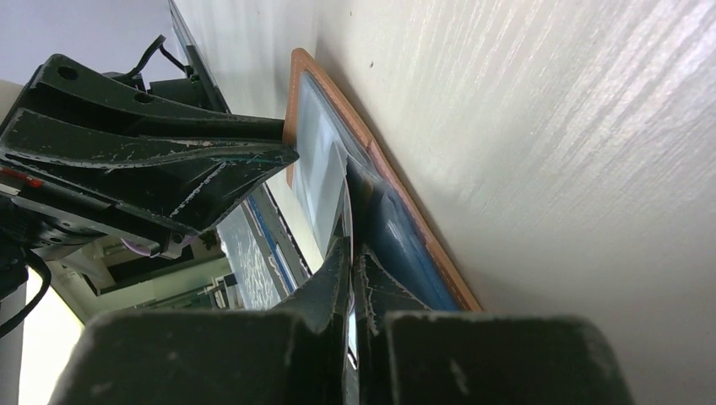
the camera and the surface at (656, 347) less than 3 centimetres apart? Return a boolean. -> False
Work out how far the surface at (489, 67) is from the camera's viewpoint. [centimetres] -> 8.5 centimetres
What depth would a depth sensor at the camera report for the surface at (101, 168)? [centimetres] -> 17.3 centimetres
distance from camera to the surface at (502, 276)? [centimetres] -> 9.8 centimetres
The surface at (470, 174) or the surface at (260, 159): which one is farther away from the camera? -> The surface at (260, 159)
